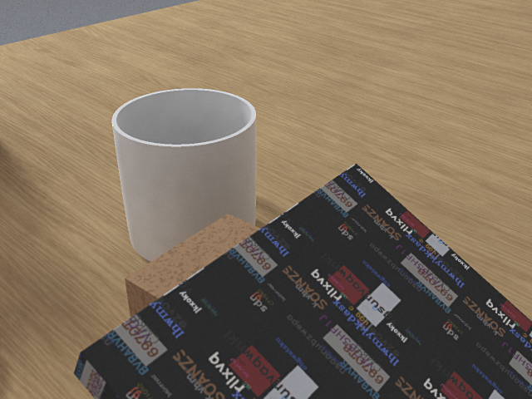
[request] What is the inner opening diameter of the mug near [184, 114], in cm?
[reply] 8.1cm
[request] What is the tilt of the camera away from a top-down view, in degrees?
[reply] 59°
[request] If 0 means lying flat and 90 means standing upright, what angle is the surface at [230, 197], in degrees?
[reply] 89°
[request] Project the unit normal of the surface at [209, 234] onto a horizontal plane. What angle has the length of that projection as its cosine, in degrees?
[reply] 90°
